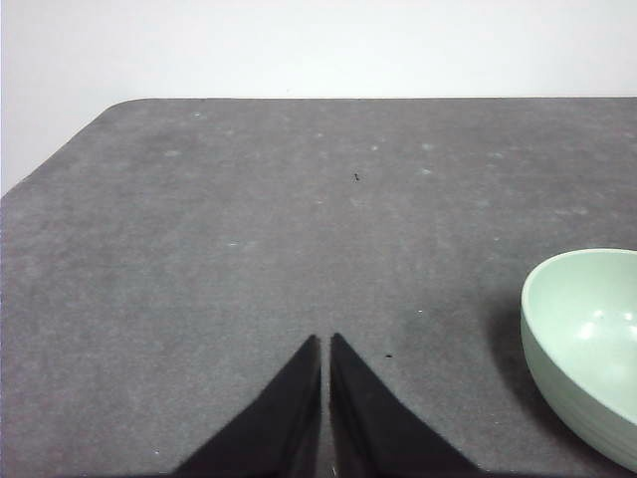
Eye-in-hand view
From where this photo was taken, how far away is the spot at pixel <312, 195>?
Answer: The camera is 447 mm from the spot at pixel <312, 195>.
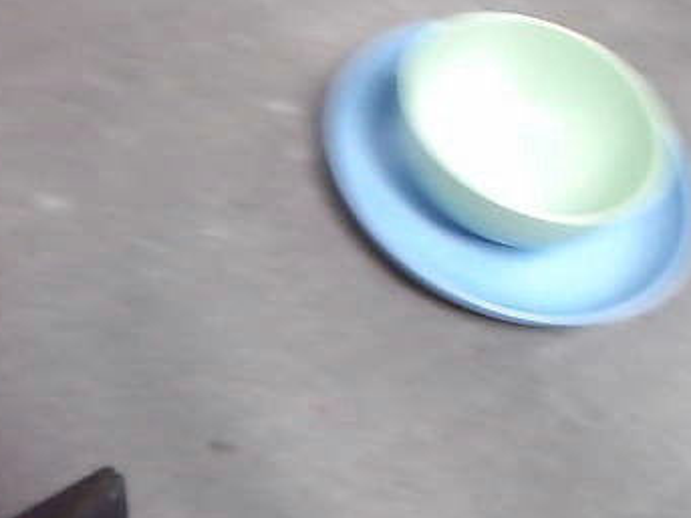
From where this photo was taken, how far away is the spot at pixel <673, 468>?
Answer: The camera is 406 mm from the spot at pixel <673, 468>.
